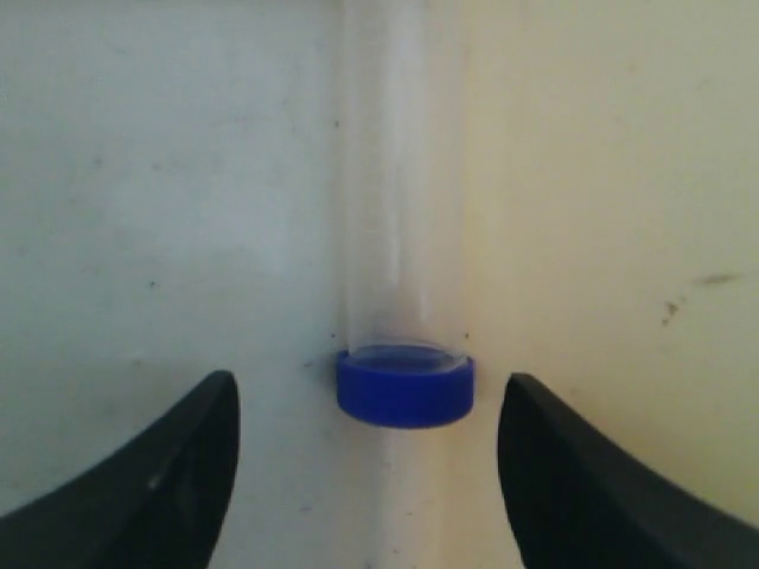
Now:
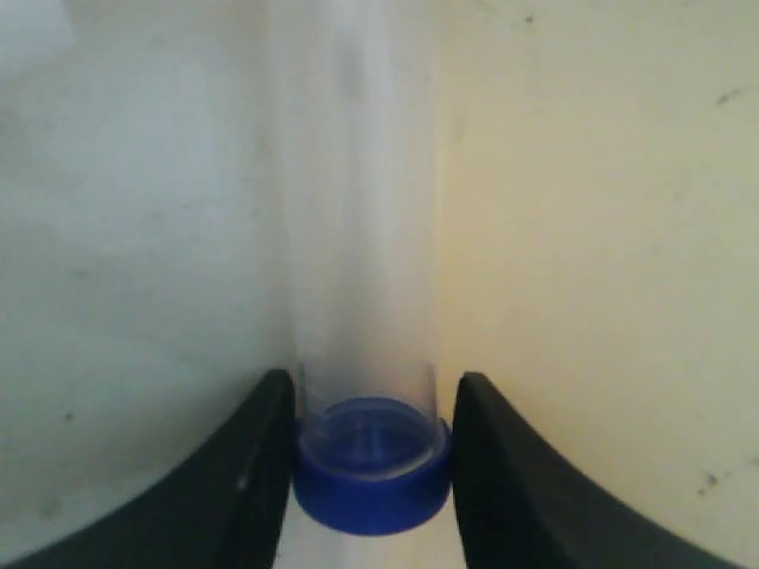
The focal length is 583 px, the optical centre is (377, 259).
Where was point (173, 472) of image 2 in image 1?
on the gripper
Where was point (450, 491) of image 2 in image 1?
on the gripper
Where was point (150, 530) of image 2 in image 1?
on the gripper
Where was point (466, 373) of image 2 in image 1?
on the gripper
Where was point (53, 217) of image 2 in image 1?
[126, 131]
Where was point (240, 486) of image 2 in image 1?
on the gripper
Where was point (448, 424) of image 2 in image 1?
on the gripper
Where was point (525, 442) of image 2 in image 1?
on the gripper
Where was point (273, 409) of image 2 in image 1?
on the gripper
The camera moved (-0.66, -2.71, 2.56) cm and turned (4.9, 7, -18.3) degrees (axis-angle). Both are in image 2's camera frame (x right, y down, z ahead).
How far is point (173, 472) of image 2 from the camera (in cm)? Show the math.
Same point in image 1: it moves with the camera, so can't triangulate
Estimated depth: about 7.9 cm
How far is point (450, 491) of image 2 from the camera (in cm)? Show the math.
Same point in image 1: it moves with the camera, so can't triangulate
Estimated depth: about 11.4 cm
